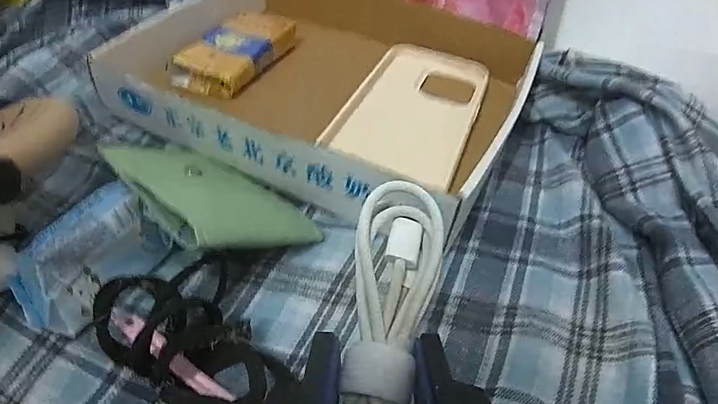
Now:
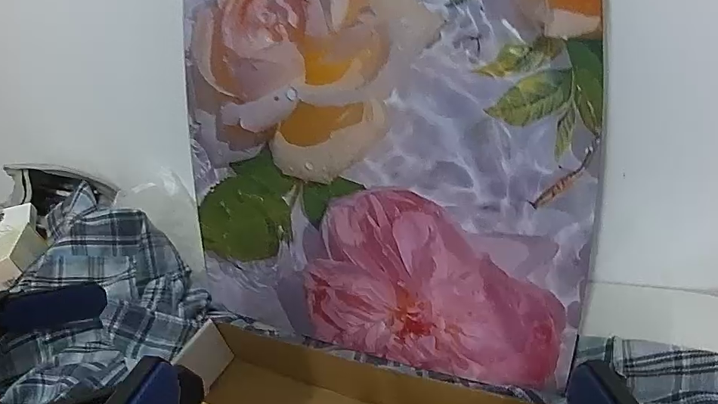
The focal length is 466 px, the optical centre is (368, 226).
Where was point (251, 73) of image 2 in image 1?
out of view
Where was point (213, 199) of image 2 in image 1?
out of view
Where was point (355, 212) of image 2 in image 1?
out of view
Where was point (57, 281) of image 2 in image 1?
out of view
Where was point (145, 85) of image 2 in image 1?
out of view
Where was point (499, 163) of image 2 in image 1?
out of view
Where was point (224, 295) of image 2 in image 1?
out of view
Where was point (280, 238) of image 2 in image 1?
out of view
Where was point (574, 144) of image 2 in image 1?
out of view
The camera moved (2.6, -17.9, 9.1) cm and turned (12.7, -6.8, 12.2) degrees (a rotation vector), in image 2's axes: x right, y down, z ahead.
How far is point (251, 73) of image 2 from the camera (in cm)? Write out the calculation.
In image 1: out of view, so can't triangulate
Estimated depth ≈ 30.2 cm
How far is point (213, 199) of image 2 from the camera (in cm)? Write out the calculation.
In image 1: out of view, so can't triangulate
Estimated depth ≈ 35.4 cm
